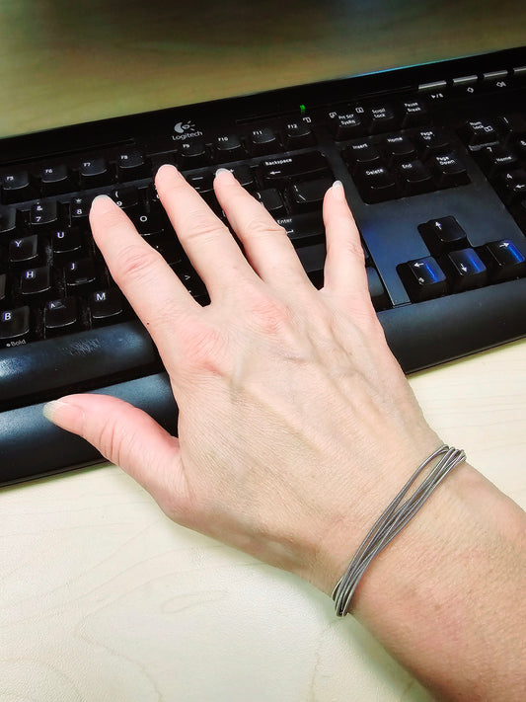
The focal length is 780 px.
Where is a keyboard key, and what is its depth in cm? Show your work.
Pixel: (292, 167)
Edge pixels: (261, 173), (326, 160)
Span in pixels = sqrt((326 - 261)^2 + (173 - 160)^2) = 66 px
Real span: about 3.0 cm
Depth = focal length * real span / span in pixels = 780 * 3.0 / 66 = 35.5 cm
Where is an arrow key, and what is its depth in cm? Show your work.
Pixel: (422, 278)
Edge pixels: (399, 266), (446, 291)
Span in pixels = sqrt((446 - 399)^2 + (291 - 266)^2) = 53 px
Real span: about 2.3 cm
Depth = focal length * real span / span in pixels = 780 * 2.3 / 53 = 33.8 cm
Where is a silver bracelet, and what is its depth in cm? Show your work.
Pixel: (394, 523)
Edge pixels: (335, 604), (451, 448)
Span in pixels = sqrt((451 - 335)^2 + (604 - 448)^2) = 194 px
Real span: about 6.7 cm
Depth = focal length * real span / span in pixels = 780 * 6.7 / 194 = 26.9 cm
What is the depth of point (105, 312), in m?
0.314
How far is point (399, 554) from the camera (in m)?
0.265
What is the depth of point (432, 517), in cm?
27.1
